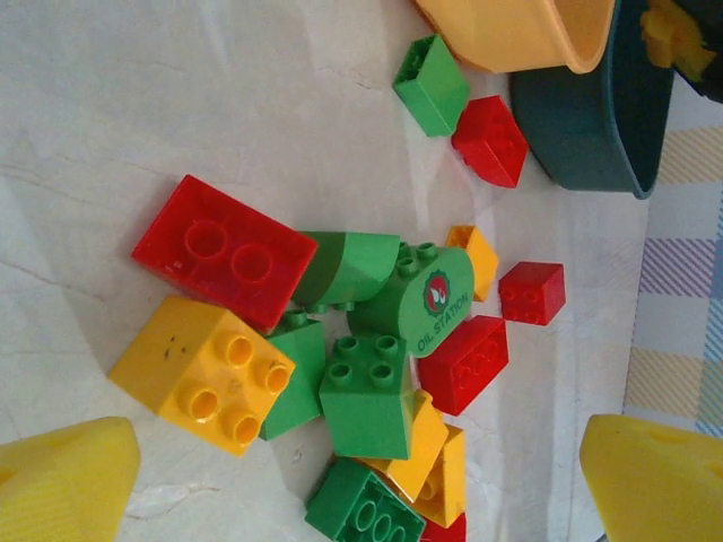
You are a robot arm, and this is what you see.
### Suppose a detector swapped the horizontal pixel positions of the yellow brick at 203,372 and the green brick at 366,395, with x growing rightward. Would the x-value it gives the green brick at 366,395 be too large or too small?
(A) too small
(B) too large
(A) too small

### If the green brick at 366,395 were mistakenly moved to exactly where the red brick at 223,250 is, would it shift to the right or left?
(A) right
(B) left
(B) left

